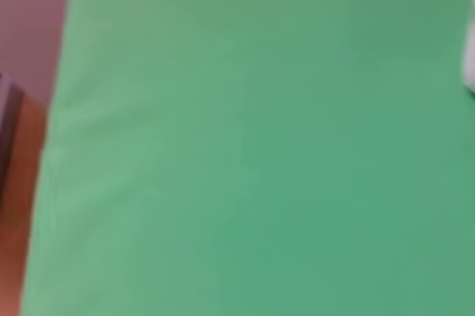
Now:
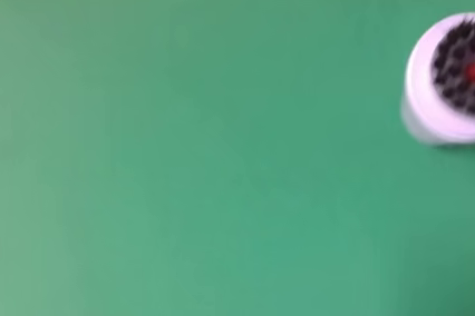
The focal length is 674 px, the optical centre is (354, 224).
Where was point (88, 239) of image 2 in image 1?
[225, 165]
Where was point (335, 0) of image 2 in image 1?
[418, 14]
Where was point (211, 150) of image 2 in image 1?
[323, 106]
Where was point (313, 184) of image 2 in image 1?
[396, 131]
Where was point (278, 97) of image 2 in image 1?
[374, 73]
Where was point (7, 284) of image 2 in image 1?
[159, 196]
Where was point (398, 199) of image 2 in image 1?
[460, 144]
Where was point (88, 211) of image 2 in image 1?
[229, 145]
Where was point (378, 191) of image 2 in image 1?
[445, 138]
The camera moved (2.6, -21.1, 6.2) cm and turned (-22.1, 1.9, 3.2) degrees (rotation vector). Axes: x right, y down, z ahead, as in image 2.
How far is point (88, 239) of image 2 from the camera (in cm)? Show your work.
Same point in image 1: (225, 165)
Lens distortion: small
Without the rotation = (225, 165) rotated by (22.1, -1.9, -3.2) degrees = (173, -113)
Disparity in y = -113 - 239 = -352 px
Pixels from centre = -113 - 224 = -337 px
Depth = (focal length · move down - pixels from centre · move ahead) / disparity = (674 · (-21.1) - (-337) · 6.2) / (-352) = (-14221.4 - (-2089.4)) / (-352) = -12132 / (-352) = 34.5 cm
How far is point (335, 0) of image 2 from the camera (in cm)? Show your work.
Same point in image 1: (418, 14)
Lens distortion: small
Without the rotation = (418, 14) rotated by (22.1, -1.9, -3.2) degrees = (385, -332)
Disparity in y = -332 - 0 = -332 px
Pixels from centre = -332 - 224 = -556 px
Depth = (focal length · move down - pixels from centre · move ahead) / disparity = (674 · (-21.1) - (-556) · 6.2) / (-332) = (-14221.4 - (-3447.2)) / (-332) = -10774.2 / (-332) = 32.5 cm
